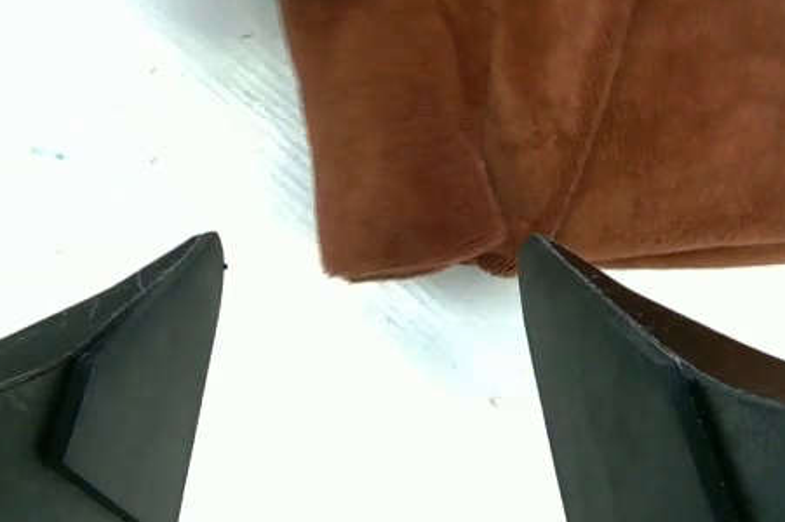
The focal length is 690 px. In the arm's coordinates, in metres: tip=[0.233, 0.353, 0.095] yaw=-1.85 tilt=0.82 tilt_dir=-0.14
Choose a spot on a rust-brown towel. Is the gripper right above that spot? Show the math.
Rust-brown towel: pixel (608, 56)
Going straight down, the gripper lands at: (392, 227)
Error right in the picture ≈ 0.060 m
Error up in the picture ≈ 0.048 m
Picture right, in the arm's axes = (cos(yaw), sin(yaw)) = (cos(-1.85), sin(-1.85)) = (-0.276, -0.961)
Picture up, in the arm's axes = (-sin(yaw), cos(yaw)) = (0.961, -0.276)
Move = error right * picture right + error up * picture up = 0.060 * (-0.276, -0.961) + 0.048 * (0.961, -0.276) = (0.030, -0.071) m
Goal = tip + move = (0.233, 0.353) + (0.030, -0.071) = (0.263, 0.282) m
Length of the move = sqrt(0.030^2 + (-0.071)^2) = 0.077 m
Lined up (within 0.02 m)? 0.077 >= 0.02, so no
